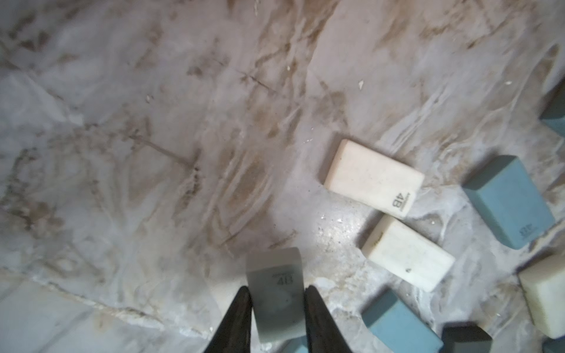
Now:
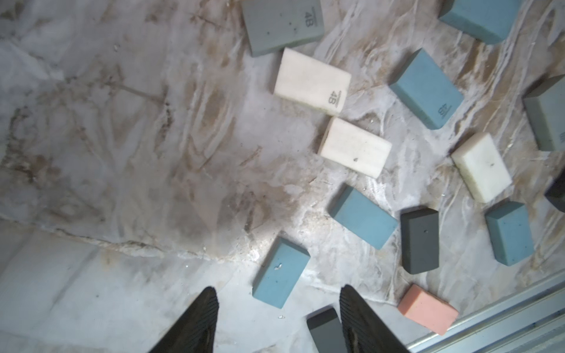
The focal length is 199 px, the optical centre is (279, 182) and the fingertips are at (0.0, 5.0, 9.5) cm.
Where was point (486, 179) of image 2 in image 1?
[558, 313]
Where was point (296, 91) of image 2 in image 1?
[355, 190]
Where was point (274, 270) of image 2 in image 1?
out of view
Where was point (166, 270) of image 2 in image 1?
[164, 344]
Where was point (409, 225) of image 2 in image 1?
[453, 348]
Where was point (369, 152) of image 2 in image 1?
[425, 264]
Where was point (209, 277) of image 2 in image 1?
out of view
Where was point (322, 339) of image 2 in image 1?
out of view
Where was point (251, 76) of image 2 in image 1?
[300, 152]
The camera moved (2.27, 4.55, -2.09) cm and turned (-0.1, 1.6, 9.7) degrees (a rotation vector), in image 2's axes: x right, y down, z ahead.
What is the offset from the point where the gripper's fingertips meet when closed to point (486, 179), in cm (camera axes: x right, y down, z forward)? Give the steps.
In image 1: (558, 313)
Lens distortion: small, but non-square pixels can throw off triangulation
Estimated depth ≈ 14.2 cm
Right of the camera = (x − centre x) × depth / focal length = (486 − 279) × 14.2 / 199 = 14.8 cm
Down from the camera = (y − centre y) × depth / focal length = (179 − 182) × 14.2 / 199 = -0.2 cm
Offset = (right, down, depth) − fingertips = (14.8, -0.2, 14.2) − (0.0, 5.0, 9.5) = (14.8, -5.2, 4.7) cm
Between the fingers? no
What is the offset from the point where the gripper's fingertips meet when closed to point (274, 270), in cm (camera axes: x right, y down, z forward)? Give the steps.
In image 1: out of view, so can't triangulate
Estimated depth ≈ 14.0 cm
Right of the camera ≈ -0.3 cm
Down from the camera ≈ 5.7 cm
Offset = (right, down, depth) − fingertips = (-0.3, 5.7, 14.0) − (0.0, 5.0, 9.5) = (-0.3, 0.7, 4.5) cm
Between the fingers? no
